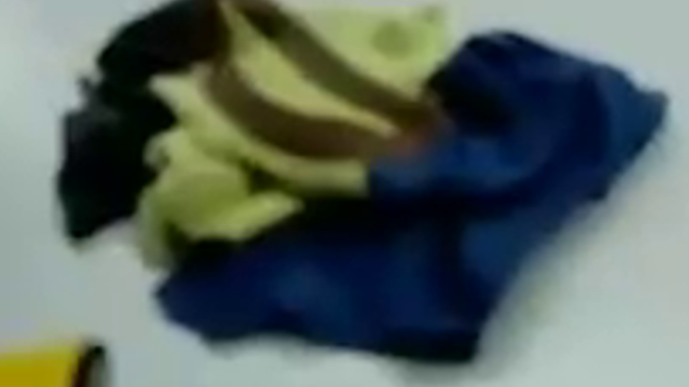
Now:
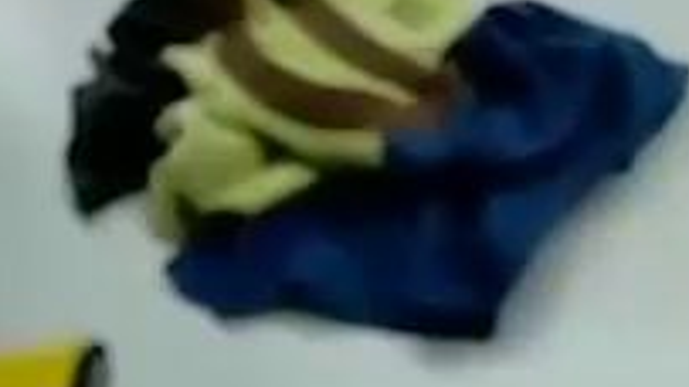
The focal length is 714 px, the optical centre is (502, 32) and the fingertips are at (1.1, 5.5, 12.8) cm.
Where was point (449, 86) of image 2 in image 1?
[431, 116]
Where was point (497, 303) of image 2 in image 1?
[479, 327]
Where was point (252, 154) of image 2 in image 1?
[239, 183]
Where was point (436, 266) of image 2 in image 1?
[419, 291]
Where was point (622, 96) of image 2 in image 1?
[599, 125]
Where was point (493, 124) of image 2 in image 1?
[473, 153]
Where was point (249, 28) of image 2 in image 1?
[235, 59]
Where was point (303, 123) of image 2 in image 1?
[289, 153]
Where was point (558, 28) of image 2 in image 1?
[537, 59]
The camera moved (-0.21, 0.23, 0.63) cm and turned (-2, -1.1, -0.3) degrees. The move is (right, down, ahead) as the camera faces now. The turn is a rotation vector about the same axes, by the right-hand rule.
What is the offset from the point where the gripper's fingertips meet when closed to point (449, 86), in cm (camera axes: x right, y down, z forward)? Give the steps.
Match in image 1: (431, 116)
Lens distortion: small
Corrected for the turn = (431, 116) rotated by (2, 1.1, 0.3) degrees = (445, 90)
Parallax in x = 445 - 449 = -4 px, too small to triangulate
Estimated depth ≈ 26.7 cm
Right of the camera = (x - centre x) × depth / focal length = (449 - 502) × 26.7 / 714 = -2.0 cm
Down from the camera = (y - centre y) × depth / focal length = (86 - 32) × 26.7 / 714 = 2.0 cm
From the fingertips = (right, down, depth) - fingertips = (-2.0, 2.0, 26.7) - (1.1, 5.5, 12.8) = (-3.1, -3.5, 13.9) cm
Would closing now pinch that exact spot? no
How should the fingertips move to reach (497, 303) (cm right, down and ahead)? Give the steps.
Match in image 1: (479, 327)
Lens distortion: too large to triangulate
Estimated depth ≈ 20.1 cm
Right of the camera ≈ -0.1 cm
Down from the camera ≈ 8.0 cm
From the fingertips = (right, down, depth) - fingertips = (-0.1, 8.0, 20.1) - (1.1, 5.5, 12.8) = (-1.2, 2.5, 7.3) cm
Would closing now pinch that exact spot? no
